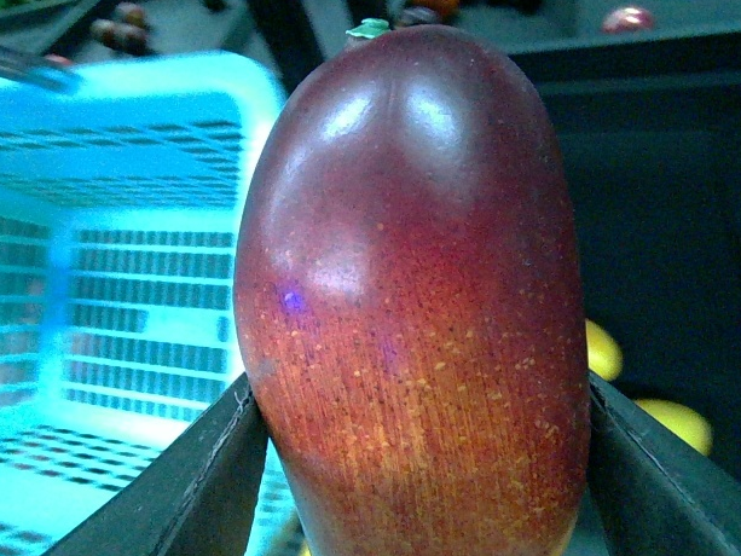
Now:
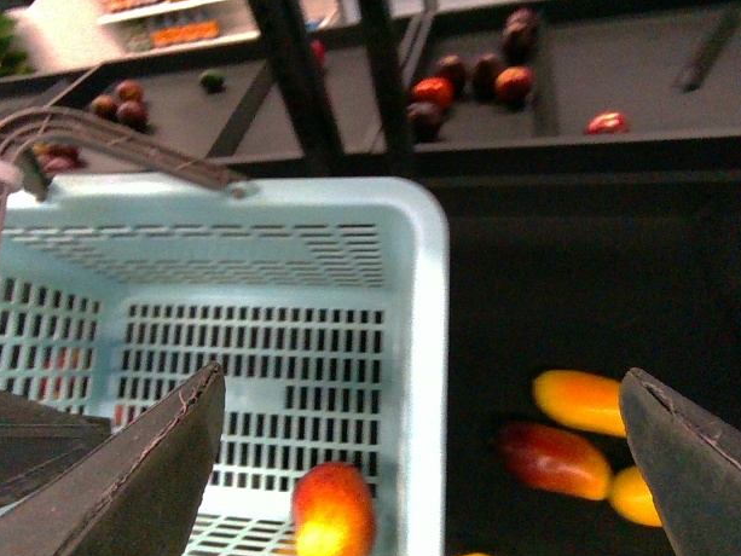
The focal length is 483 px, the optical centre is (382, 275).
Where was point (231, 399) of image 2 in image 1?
[164, 326]
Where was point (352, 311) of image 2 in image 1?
hidden
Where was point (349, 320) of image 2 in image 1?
hidden
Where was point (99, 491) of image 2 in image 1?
on the gripper
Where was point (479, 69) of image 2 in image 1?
out of view
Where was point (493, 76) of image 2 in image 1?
out of view
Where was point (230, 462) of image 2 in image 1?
[164, 388]
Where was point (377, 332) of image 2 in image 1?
hidden
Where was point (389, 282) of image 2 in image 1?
hidden
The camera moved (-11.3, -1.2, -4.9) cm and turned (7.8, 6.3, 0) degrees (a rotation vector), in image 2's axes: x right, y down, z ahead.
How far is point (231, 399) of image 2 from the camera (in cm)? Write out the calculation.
Same point in image 1: (164, 326)
Lens distortion: small
Corrected for the turn = (164, 326) rotated by (-7.8, -6.3, 0) degrees = (90, 399)
Shift in x = 90 - 231 = -141 px
Pixels from centre = 90 - 382 = -292 px
Depth = (focal length * move right - pixels from centre * move ahead) / shift = (483 * (-11.3) - (-292) * (-4.9)) / (-141) = (-5457.9 - 1430.8) / (-141) = -6888.7 / (-141) = 48.9 cm
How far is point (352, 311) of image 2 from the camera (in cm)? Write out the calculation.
Same point in image 1: hidden, so can't triangulate
Depth by eye ~ 49.2 cm
